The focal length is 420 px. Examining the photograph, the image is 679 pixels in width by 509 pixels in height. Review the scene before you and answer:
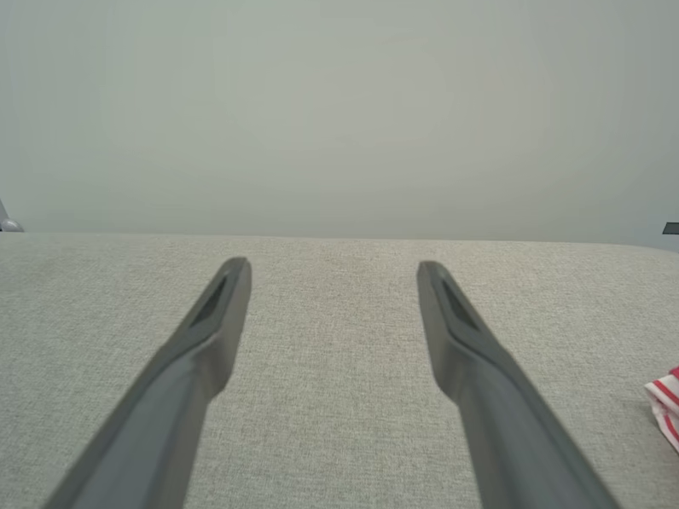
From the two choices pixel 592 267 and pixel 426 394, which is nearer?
pixel 426 394

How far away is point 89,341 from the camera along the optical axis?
31.0 centimetres

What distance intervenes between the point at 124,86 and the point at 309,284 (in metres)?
0.473

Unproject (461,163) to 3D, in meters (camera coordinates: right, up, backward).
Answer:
(0.177, 0.132, -0.610)

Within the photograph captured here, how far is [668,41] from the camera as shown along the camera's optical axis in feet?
1.632

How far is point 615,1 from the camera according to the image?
0.481 meters

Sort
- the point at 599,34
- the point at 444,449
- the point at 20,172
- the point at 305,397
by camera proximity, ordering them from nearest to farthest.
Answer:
1. the point at 444,449
2. the point at 305,397
3. the point at 599,34
4. the point at 20,172

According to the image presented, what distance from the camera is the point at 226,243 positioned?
1.491ft

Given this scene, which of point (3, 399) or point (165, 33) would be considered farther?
point (165, 33)

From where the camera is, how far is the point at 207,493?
0.219 metres

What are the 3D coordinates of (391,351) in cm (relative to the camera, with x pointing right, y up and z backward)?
(3.7, -6.9, -30.2)

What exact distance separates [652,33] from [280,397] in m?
0.591

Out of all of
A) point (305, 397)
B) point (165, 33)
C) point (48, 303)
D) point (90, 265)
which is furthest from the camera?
point (165, 33)

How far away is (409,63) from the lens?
1.788 feet

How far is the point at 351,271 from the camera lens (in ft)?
1.304

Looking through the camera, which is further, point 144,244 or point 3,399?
point 144,244

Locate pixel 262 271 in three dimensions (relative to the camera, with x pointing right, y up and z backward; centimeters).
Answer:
(-7.4, -1.7, -39.7)

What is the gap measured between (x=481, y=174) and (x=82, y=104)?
629 millimetres

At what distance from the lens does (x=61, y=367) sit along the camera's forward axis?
28.8 cm

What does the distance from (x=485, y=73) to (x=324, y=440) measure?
0.495m

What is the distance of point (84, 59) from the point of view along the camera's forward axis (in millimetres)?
589

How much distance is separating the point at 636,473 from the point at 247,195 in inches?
23.16

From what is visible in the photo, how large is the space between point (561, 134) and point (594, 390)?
412mm
